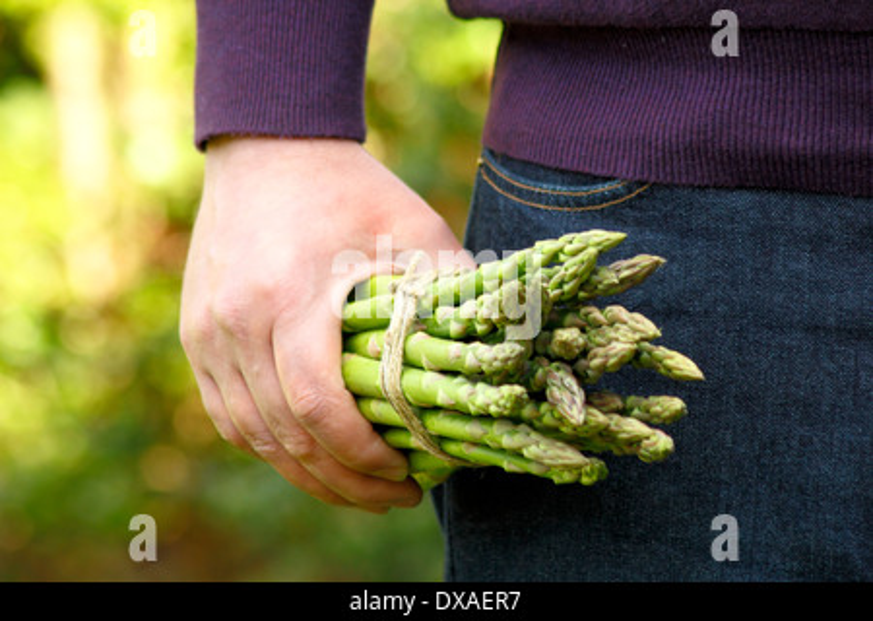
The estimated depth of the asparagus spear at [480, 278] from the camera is 562 mm.
